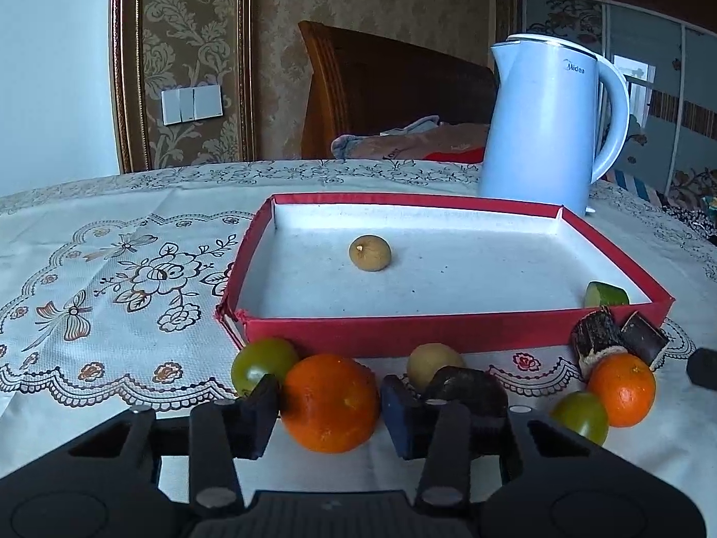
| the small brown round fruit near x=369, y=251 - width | 32 millimetres. |
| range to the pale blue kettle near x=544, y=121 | 363 millimetres. |
